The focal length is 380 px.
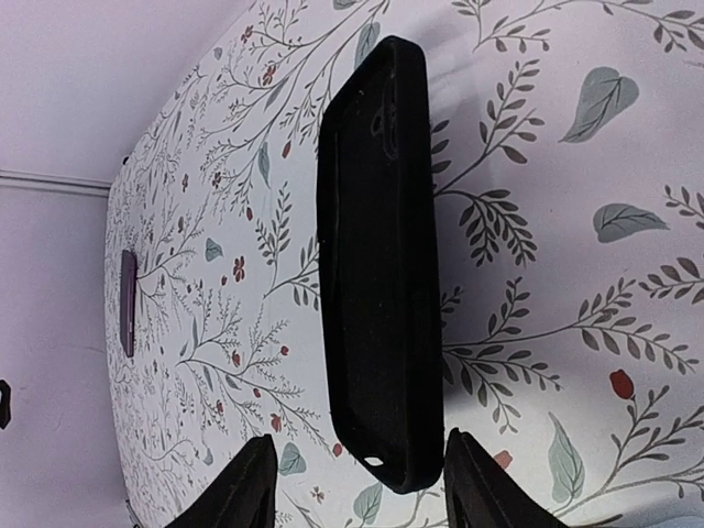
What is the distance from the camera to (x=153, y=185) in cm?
40.8

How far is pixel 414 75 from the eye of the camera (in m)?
0.10

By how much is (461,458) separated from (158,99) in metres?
0.53

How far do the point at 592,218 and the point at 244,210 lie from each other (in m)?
0.20

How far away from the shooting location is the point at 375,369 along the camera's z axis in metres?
0.14

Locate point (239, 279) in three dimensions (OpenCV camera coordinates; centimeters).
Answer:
(-7.4, 1.2, 23.6)

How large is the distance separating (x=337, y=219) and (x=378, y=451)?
0.323 feet

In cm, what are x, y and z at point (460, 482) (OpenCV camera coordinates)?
(2.6, 5.4, 7.8)

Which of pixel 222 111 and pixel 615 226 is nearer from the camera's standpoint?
pixel 615 226

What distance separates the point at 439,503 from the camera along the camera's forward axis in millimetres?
127

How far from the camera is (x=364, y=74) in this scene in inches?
5.05

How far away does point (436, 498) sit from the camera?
128mm

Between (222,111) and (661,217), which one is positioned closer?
(661,217)

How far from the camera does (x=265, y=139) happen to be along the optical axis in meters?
0.22

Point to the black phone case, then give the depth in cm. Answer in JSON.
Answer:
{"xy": [378, 264], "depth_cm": 13.1}

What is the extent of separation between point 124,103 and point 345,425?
1.683ft

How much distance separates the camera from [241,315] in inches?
9.18
